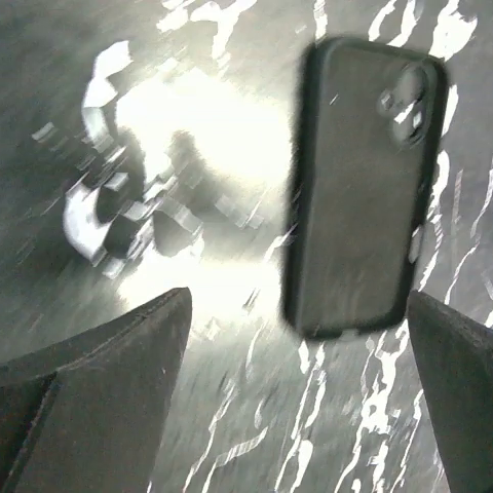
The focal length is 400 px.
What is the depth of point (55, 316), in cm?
16.0
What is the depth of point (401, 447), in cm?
29.9
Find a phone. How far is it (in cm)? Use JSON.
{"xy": [374, 98], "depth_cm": 19.1}
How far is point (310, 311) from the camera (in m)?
0.21
